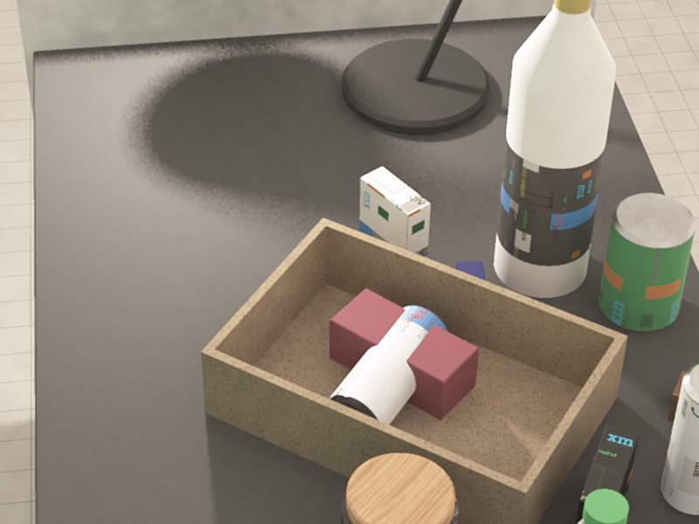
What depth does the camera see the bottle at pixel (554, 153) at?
1.4 meters.

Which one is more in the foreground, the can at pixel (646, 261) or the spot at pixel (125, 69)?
Closer: the can at pixel (646, 261)

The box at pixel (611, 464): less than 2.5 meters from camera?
yes

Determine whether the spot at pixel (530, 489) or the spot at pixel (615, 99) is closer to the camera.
The spot at pixel (530, 489), I think.

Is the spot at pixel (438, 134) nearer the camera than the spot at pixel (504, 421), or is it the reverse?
The spot at pixel (504, 421) is closer to the camera.

